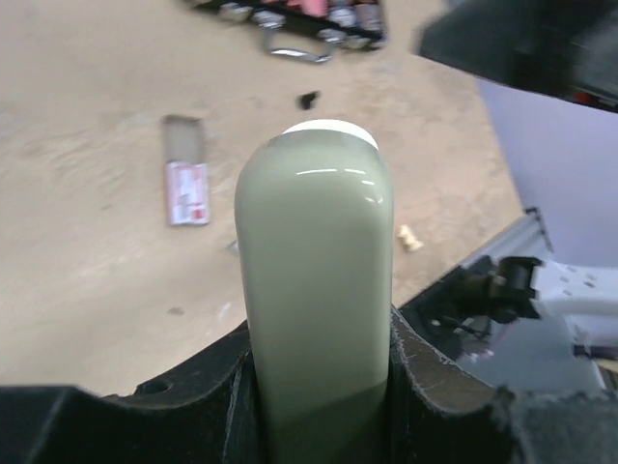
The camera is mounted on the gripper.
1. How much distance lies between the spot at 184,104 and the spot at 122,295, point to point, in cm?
roughly 22 cm
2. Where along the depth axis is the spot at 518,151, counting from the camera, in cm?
That's 79 cm.
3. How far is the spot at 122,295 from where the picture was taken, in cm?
Somewhere near 43 cm.
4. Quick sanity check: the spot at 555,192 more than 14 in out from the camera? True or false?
True.
